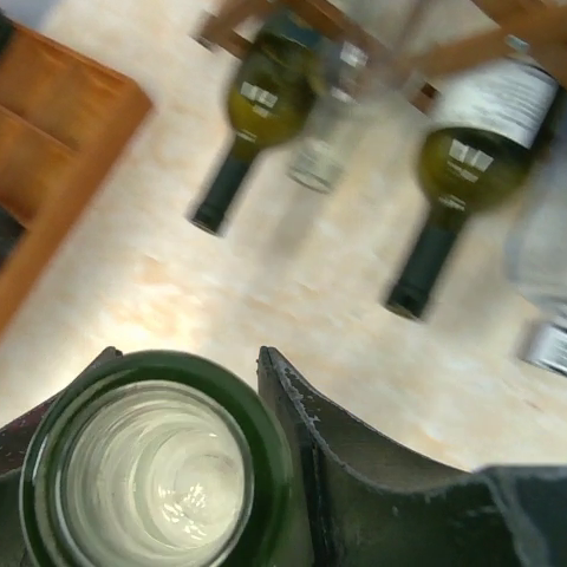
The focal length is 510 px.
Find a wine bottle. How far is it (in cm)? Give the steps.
Position in the image: (269, 97)
Endpoints: (228, 112), (288, 139)
Size in pixels = √((288 - 228)² + (139 - 112)²) = 66 px
True size ≈ 5.0 cm
Distance from the camera = focal length × true size / size in pixels = 510 × 5.0 / 66 = 38.6 cm
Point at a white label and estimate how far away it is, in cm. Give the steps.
Position in the image: (495, 99)
Endpoints: (447, 88), (547, 110)
Size in pixels = √((547 - 447)² + (110 - 88)²) = 102 px
True size ≈ 5.8 cm
Distance from the camera = focal length × true size / size in pixels = 510 × 5.8 / 102 = 29.0 cm
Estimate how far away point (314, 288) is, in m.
0.429
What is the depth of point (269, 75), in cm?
37.1
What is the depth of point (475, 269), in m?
0.391
